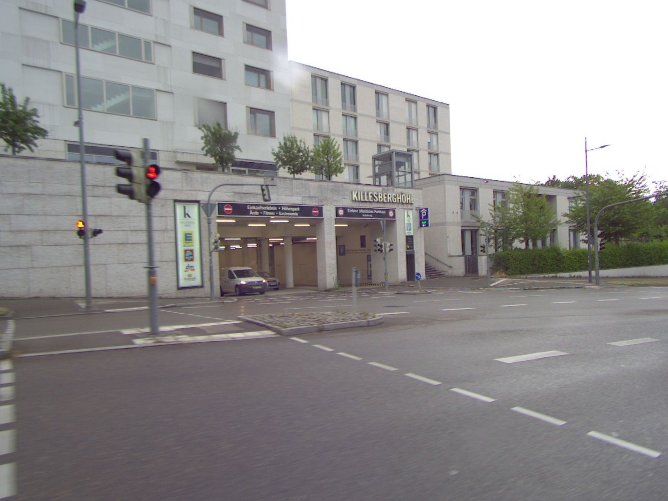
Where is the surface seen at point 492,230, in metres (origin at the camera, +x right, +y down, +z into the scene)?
(13.31, -1.63, 35.83)

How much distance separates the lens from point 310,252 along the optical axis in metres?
44.6

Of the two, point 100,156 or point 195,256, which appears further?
point 100,156

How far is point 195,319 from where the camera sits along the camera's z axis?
405 inches

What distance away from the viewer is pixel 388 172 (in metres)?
33.5

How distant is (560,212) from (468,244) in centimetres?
1274

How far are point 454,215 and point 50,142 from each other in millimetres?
30026

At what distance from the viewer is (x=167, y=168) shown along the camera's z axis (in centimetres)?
2697

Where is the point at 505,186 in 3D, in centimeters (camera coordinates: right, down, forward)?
(1461, -525, 3635)

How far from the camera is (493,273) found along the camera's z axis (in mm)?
33591

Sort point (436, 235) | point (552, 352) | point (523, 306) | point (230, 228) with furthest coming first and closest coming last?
point (436, 235), point (230, 228), point (523, 306), point (552, 352)

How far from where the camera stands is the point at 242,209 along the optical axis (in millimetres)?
24814

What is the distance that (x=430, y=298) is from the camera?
18.2 metres

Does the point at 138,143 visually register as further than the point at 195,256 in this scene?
No

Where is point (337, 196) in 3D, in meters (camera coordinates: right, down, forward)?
(0.21, -3.58, 29.28)

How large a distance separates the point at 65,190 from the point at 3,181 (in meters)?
2.31

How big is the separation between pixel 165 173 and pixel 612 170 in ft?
138

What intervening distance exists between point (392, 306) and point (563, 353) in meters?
7.61

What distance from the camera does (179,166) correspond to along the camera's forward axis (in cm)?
2744

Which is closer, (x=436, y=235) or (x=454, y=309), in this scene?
(x=454, y=309)

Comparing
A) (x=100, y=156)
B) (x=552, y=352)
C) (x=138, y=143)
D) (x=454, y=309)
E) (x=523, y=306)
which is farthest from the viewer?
(x=100, y=156)

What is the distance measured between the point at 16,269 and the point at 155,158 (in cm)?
1089

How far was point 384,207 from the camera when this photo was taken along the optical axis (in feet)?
105
